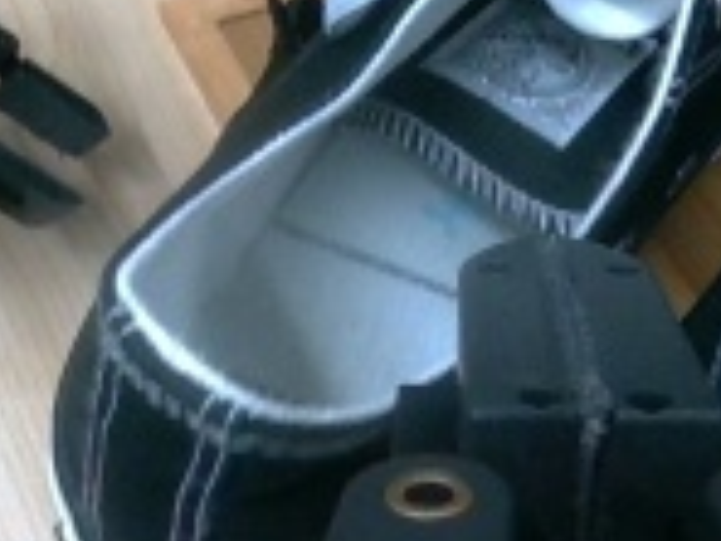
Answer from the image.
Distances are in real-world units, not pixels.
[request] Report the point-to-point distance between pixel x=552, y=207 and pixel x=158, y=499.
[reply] It's about 89 millimetres.
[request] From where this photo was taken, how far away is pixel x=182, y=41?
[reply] About 482 millimetres from the camera.
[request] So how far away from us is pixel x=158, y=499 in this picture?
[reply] 122 millimetres, roughly.
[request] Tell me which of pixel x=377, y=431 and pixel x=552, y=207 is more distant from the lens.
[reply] The farther one is pixel x=552, y=207.
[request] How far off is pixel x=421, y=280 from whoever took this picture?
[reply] Pixel x=421, y=280 sits about 188 millimetres away.
